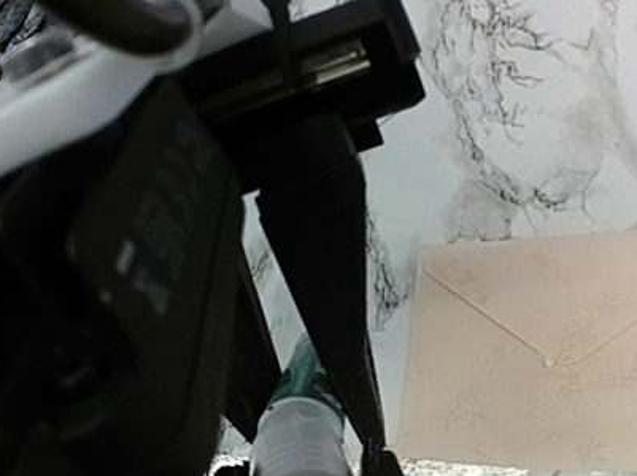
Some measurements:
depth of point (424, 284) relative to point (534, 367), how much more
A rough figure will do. 5 centimetres
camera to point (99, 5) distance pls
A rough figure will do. 3 centimetres
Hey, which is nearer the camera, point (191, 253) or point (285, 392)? Point (191, 253)
